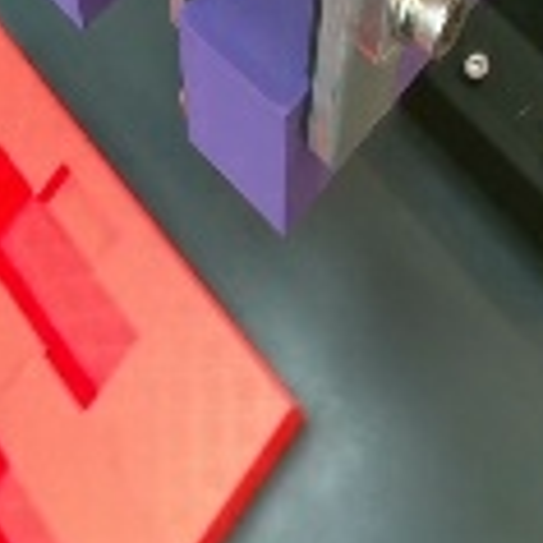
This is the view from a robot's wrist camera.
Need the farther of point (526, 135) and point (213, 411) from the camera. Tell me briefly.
Between point (526, 135) and point (213, 411), the more distant from the lens is point (526, 135).
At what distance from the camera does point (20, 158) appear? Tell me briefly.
The range from the camera to point (20, 158) is 0.332 metres.
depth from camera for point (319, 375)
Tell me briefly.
In camera coordinates, point (319, 375) has a depth of 0.349 metres.
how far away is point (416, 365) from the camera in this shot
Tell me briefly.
The depth of point (416, 365) is 0.344 metres.
